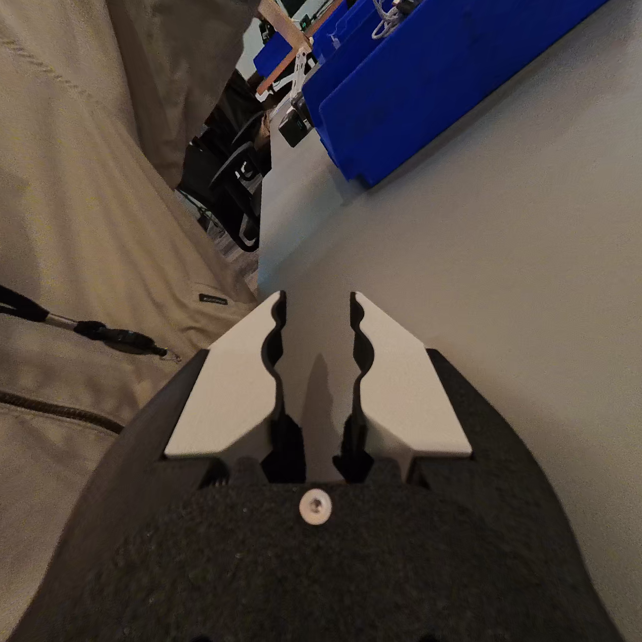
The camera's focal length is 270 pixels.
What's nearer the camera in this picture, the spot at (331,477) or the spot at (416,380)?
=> Weighing the spot at (331,477) against the spot at (416,380) for camera distance, the nearer is the spot at (416,380).
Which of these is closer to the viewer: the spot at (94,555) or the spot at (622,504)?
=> The spot at (94,555) and the spot at (622,504) differ in depth, and the closer of them is the spot at (94,555).
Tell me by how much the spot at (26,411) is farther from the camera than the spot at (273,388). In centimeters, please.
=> The spot at (26,411) sits deeper in the scene than the spot at (273,388), by 9.9 centimetres.
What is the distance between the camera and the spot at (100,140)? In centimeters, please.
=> Along the camera's viewing axis, the spot at (100,140) is 24.3 centimetres out.
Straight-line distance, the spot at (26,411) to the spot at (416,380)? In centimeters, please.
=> The distance of the spot at (26,411) from the spot at (416,380) is about 24.6 centimetres.
